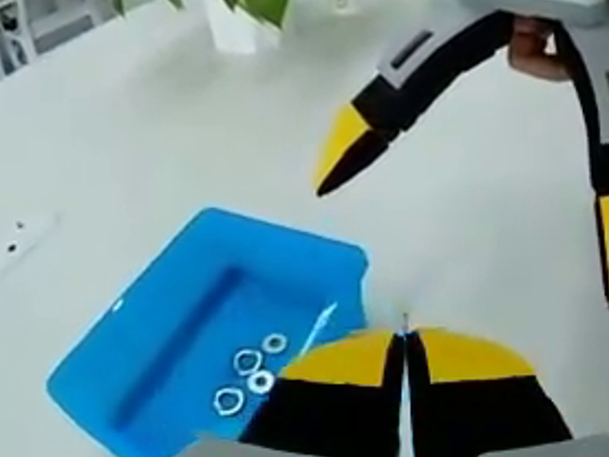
Point (x=603, y=416) nearer to the lens than point (x=265, y=347)? Yes or no?
Yes.
I'm wondering how far point (x=265, y=347) is from point (x=468, y=25). Reply in plain English.
Estimated: 21.7 cm.
Which of the two, point (x=490, y=118) or point (x=468, y=25), is further from the camera? Reply in plain English.
My answer is point (x=490, y=118).
Please report the distance between the lens and point (x=151, y=376). Reply in plain English.
It's 27.6 cm away.
Can you tell how far point (x=14, y=166) is from the camera? Reply in plain English.
It's 51.9 cm away.
How far away does point (x=490, y=1) sit from the point where this was shot? Reply in plain English.
18.3 cm or so.
